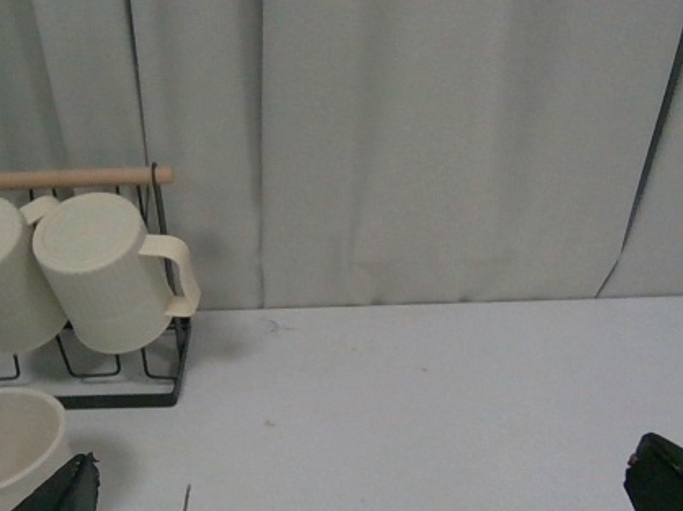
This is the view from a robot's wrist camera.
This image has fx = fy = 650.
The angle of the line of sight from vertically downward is 64 deg.
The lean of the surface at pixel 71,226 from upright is 64 deg.
